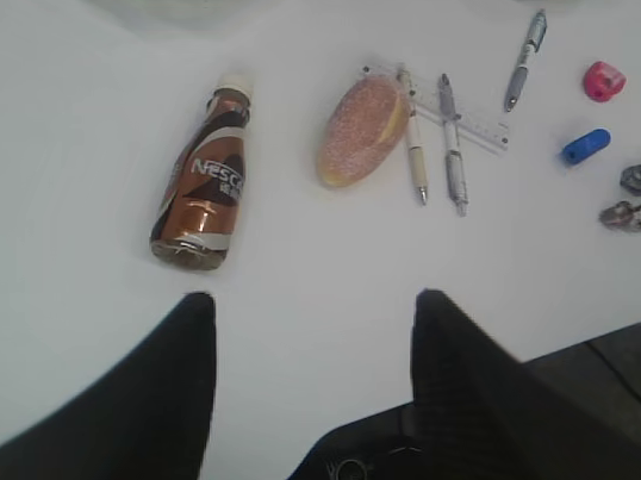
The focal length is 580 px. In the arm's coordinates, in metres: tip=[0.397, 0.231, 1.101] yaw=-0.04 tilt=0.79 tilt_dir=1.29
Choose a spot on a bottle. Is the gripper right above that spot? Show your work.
Bottle: pixel (203, 193)
Going straight down, the gripper lands at: (199, 399)
Offset right in the image ~ -0.013 m
Offset up in the image ~ 0.138 m
Image right, in the arm's axes = (cos(yaw), sin(yaw)) = (cos(-0.04), sin(-0.04)) = (0.999, -0.040)
Image up, in the arm's axes = (-sin(yaw), cos(yaw)) = (0.040, 0.999)
Move = offset right * image right + offset up * image up = -0.013 * (0.999, -0.040) + 0.138 * (0.040, 0.999) = (-0.007, 0.138) m
New position = tip + move = (0.397, 0.231) + (-0.007, 0.138) = (0.390, 0.369) m
Length of the move = sqrt((-0.007)**2 + 0.138**2) = 0.138 m
Lined up (within 0.02 m)? 0.138 >= 0.02, so no
